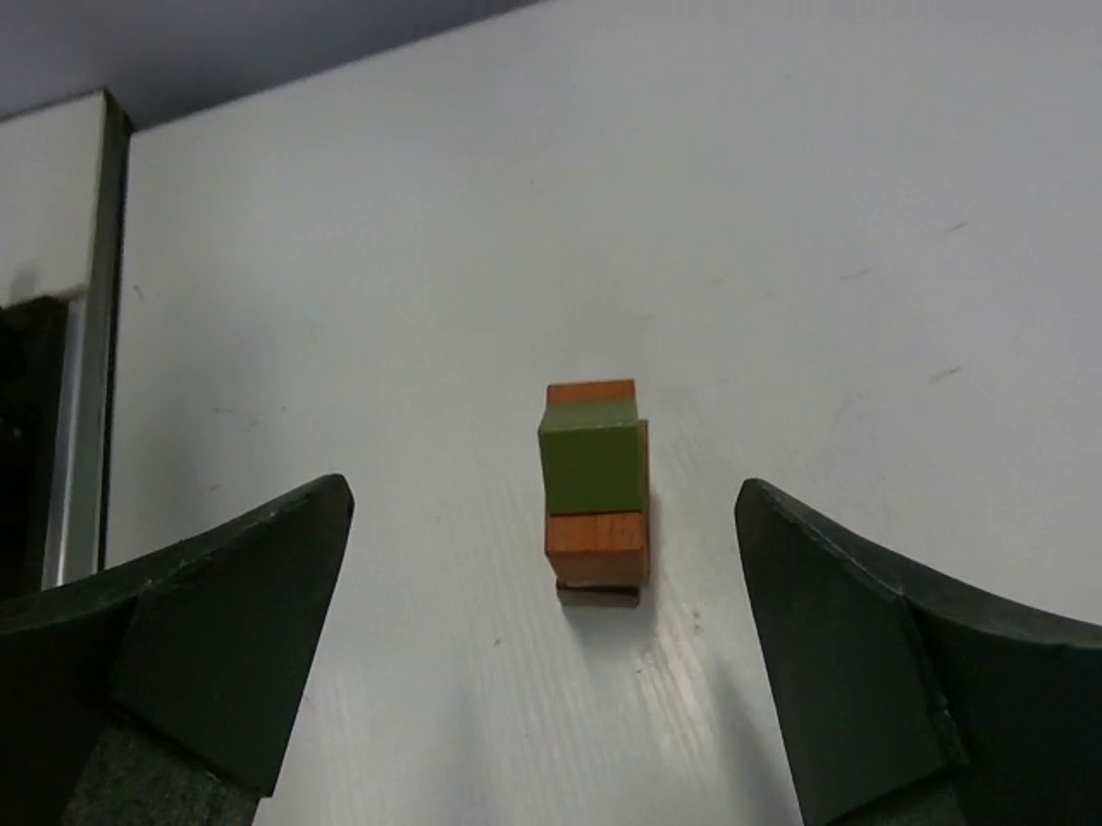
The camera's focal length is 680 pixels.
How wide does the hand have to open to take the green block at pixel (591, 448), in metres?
0.030 m
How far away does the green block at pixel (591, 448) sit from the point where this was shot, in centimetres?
20.3 cm
